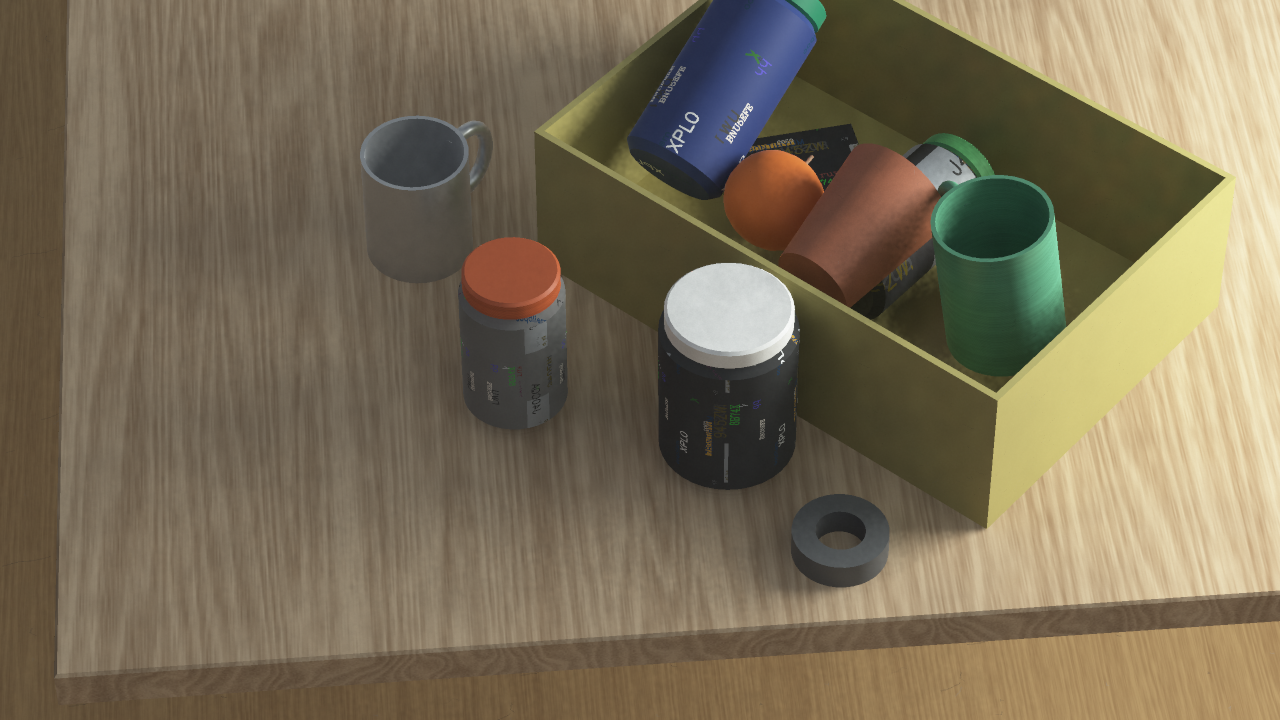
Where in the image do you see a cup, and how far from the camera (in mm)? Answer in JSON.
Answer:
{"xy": [863, 224], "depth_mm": 2595}

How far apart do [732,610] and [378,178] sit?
39.0cm

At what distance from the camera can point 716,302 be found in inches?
100.34

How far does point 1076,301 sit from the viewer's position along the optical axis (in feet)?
8.94

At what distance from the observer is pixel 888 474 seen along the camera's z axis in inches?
103.16

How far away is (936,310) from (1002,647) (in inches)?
26.21

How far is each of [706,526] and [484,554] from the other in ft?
0.47

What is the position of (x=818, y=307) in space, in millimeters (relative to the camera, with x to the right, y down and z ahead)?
(113, -33, 2570)

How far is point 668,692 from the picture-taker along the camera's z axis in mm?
3288

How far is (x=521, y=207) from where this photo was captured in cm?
279.3

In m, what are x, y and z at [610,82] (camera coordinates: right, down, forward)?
(-0.020, -0.186, 2.709)

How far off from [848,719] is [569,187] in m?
0.74

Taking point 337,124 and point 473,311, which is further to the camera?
point 337,124

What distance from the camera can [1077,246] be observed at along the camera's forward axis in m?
2.76

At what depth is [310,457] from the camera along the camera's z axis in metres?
2.63

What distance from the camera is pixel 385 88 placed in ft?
9.44

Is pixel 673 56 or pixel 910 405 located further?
pixel 673 56
